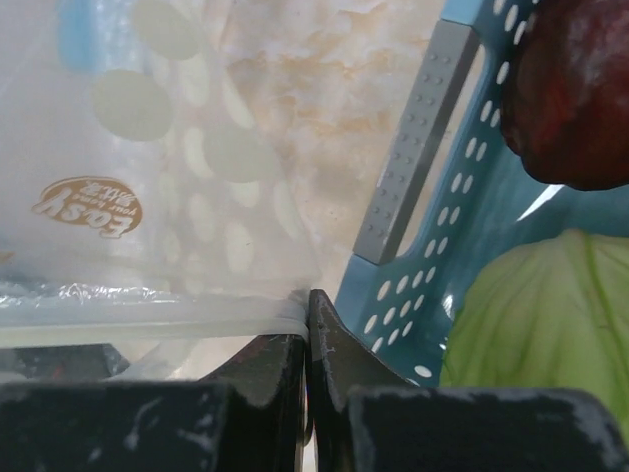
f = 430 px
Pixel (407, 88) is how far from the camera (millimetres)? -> roughly 221 millimetres
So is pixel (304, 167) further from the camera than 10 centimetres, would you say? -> yes
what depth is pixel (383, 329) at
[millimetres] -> roughly 179 millimetres
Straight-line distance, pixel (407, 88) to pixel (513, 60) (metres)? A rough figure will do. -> roughly 0.08 metres
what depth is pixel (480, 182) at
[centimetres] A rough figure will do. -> roughly 20 centimetres
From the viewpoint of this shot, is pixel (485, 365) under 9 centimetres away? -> no
